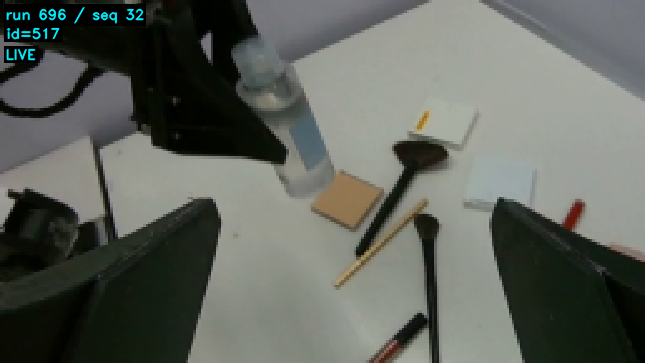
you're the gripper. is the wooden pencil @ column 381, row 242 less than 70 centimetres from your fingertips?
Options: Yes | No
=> Yes
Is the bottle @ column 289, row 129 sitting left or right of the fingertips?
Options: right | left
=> left
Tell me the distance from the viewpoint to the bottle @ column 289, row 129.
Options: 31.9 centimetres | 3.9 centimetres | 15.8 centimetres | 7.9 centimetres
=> 31.9 centimetres
